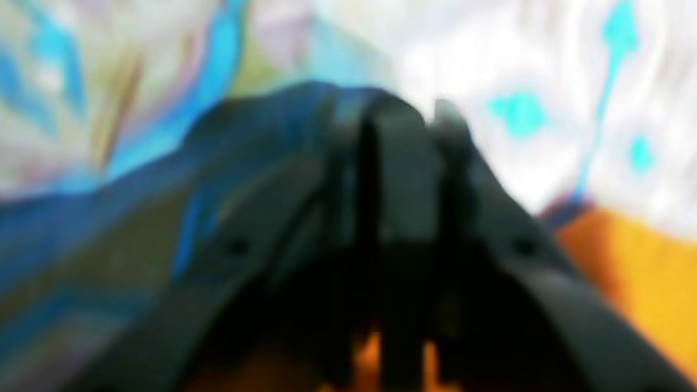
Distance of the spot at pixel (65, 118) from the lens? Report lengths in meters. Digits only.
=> 0.097
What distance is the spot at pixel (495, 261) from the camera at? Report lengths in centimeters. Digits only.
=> 8.3
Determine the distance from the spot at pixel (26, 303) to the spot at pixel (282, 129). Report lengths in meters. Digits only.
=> 0.045
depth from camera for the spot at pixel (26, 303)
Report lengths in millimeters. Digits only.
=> 101
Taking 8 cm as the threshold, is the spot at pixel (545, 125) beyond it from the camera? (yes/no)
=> yes
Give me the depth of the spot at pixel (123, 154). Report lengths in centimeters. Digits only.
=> 10.2
